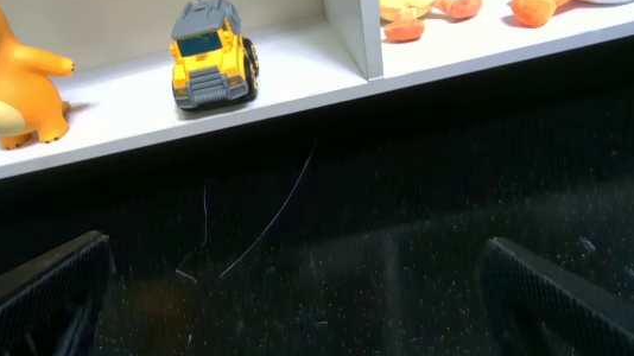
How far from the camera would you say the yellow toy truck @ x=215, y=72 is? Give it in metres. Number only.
0.281
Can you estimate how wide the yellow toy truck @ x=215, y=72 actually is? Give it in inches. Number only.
2.7
